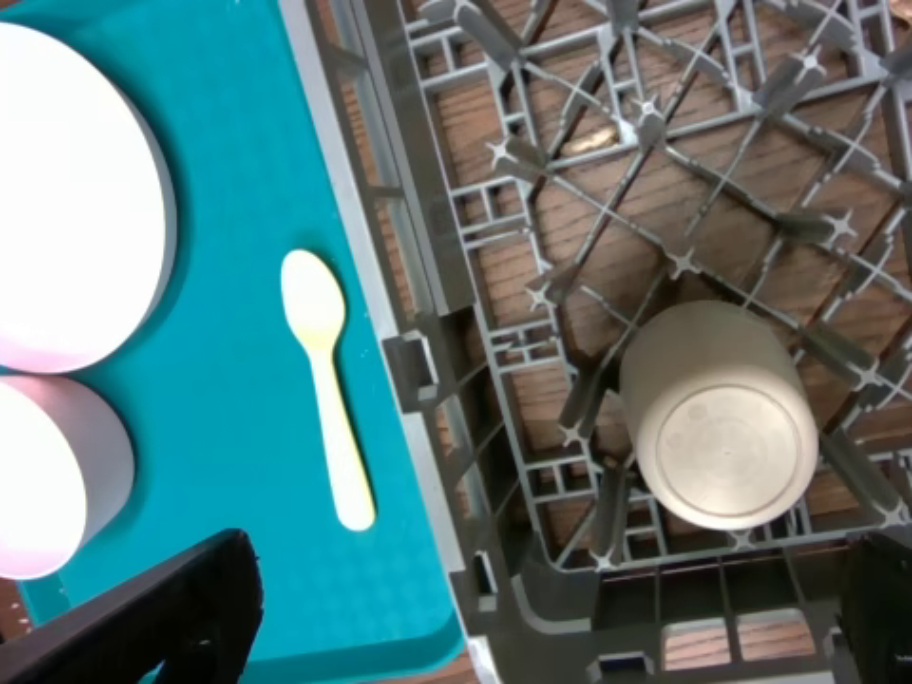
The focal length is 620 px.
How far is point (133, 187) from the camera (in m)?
0.338
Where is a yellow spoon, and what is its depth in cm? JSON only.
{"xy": [316, 310], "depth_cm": 32.6}
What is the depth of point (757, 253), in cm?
29.0
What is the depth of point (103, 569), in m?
0.400
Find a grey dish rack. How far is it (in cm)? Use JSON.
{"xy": [574, 605], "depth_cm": 29.6}
